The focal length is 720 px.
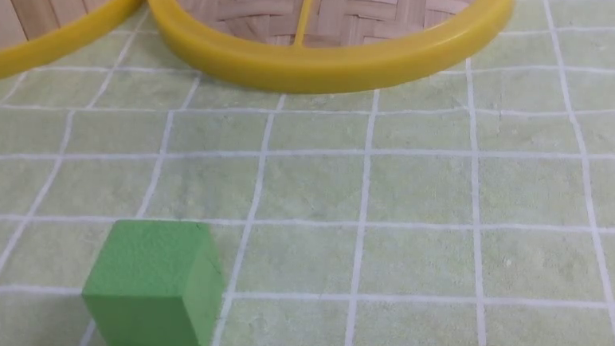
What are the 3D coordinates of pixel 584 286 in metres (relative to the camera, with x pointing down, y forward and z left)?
(0.043, 0.268, -0.106)

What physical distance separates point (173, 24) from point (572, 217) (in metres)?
0.244

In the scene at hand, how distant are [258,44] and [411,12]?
0.278 feet

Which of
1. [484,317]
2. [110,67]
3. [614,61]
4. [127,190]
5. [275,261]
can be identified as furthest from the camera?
[110,67]

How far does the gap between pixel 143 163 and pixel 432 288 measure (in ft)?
0.509

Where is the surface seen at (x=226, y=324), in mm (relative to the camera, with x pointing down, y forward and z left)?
(57, 274, 31)

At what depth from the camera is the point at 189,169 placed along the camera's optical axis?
1.136 feet

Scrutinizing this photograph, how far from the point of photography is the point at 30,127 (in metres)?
0.384

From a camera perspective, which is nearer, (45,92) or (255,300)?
(255,300)

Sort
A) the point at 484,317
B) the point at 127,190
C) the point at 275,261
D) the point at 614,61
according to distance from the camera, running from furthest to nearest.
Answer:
the point at 614,61 → the point at 127,190 → the point at 275,261 → the point at 484,317

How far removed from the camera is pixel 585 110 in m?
0.349

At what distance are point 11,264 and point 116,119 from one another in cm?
9.9

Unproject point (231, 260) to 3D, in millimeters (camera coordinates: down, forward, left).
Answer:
(36, 299, 31)

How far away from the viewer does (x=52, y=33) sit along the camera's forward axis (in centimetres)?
42.6

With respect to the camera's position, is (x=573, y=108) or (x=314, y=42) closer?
(x=573, y=108)

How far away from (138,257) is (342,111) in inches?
5.89

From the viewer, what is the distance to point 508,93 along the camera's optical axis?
1.201ft

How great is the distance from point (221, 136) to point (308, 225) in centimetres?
7.8

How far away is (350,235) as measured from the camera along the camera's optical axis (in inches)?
11.89

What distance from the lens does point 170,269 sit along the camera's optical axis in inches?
9.84

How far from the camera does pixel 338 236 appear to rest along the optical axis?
0.993ft

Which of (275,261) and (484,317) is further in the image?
(275,261)

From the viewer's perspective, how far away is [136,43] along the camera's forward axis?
43.9 centimetres
